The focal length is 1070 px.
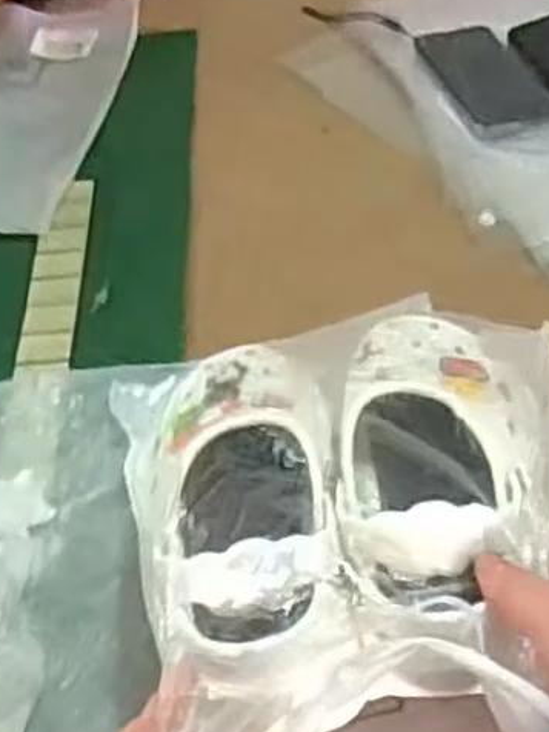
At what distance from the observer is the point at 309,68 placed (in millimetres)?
975

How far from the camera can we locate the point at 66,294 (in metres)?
0.832

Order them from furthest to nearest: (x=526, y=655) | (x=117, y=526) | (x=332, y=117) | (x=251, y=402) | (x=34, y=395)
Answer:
(x=332, y=117), (x=34, y=395), (x=117, y=526), (x=251, y=402), (x=526, y=655)

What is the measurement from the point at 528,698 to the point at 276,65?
2.274 ft

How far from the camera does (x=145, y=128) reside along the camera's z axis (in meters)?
0.951

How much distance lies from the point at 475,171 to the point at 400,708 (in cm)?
44.6

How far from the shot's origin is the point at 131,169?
918 millimetres

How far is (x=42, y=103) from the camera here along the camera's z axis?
3.203 ft

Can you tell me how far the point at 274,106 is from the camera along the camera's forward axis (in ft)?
3.114

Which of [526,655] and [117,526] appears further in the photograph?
[117,526]

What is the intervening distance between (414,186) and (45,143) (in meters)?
0.310

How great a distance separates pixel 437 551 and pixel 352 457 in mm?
76

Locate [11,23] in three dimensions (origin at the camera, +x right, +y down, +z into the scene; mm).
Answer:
(-235, -309, 1059)

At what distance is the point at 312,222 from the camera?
2.802 ft

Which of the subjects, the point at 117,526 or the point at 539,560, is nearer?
the point at 539,560

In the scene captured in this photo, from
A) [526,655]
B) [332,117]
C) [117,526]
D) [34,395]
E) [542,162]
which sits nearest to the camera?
[526,655]

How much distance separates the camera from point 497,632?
0.470m

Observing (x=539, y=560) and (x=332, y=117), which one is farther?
(x=332, y=117)

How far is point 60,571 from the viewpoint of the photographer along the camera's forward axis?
65.8cm

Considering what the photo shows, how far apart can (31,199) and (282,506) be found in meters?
0.465

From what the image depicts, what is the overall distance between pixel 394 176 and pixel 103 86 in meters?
0.290

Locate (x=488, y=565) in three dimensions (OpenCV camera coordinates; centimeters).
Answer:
(10.0, 9.3, 48.4)

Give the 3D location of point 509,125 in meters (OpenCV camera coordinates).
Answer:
(0.191, -0.193, 0.871)
